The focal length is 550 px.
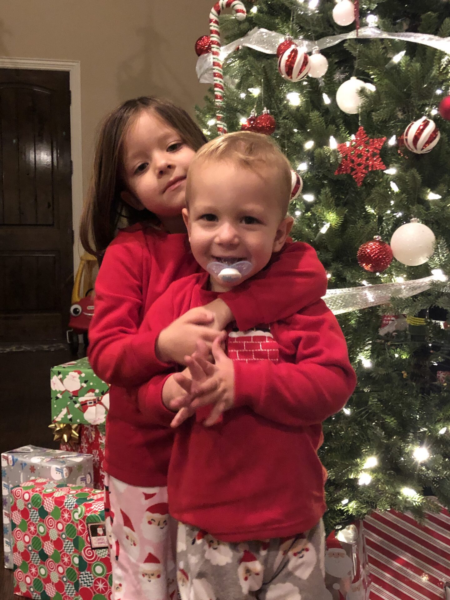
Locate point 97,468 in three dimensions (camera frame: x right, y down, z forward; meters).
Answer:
(-0.41, 0.54, 1.77)

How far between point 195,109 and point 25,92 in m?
3.09

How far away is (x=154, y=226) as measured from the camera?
94 centimetres

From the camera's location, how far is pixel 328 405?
684 millimetres

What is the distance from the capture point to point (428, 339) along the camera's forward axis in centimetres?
148

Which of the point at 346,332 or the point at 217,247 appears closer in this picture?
the point at 217,247

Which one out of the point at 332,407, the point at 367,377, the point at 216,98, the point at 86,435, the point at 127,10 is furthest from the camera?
the point at 127,10

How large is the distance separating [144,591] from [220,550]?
0.75ft

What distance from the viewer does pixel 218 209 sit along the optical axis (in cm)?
70

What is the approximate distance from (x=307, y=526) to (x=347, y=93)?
1078mm

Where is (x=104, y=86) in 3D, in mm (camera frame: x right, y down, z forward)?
(-976, -1723, 4480)

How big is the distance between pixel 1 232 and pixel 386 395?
13.1ft

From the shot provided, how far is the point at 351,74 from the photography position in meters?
1.72

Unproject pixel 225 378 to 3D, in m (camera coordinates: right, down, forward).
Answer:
(0.00, 0.09, 0.67)

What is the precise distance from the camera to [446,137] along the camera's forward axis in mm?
1318

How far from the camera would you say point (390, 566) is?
1428 millimetres

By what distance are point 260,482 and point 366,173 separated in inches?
36.1

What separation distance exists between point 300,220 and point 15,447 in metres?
1.69

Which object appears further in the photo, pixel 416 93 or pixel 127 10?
pixel 127 10

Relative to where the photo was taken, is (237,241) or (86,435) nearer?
(237,241)

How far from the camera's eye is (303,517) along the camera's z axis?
700 millimetres

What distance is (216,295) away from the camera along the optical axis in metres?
0.76

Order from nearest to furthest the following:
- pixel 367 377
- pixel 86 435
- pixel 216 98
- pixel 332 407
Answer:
1. pixel 332 407
2. pixel 216 98
3. pixel 367 377
4. pixel 86 435
